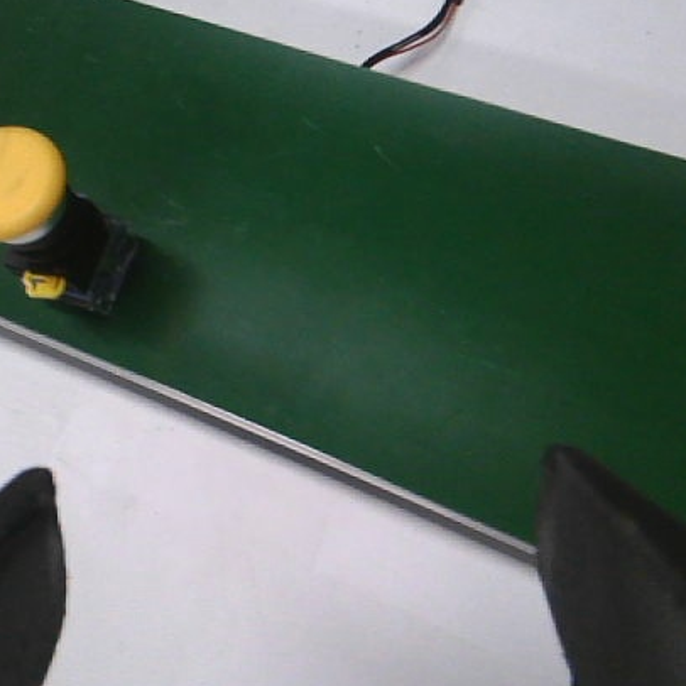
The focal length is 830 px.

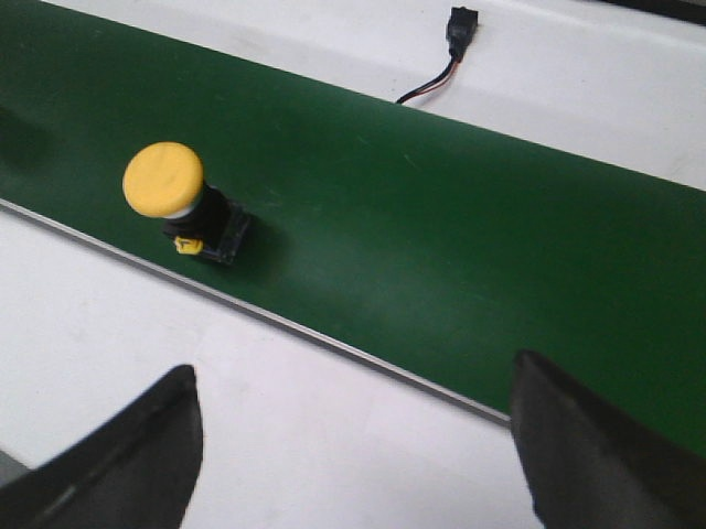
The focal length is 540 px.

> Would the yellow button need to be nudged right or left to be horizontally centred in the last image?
right
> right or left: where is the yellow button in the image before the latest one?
left
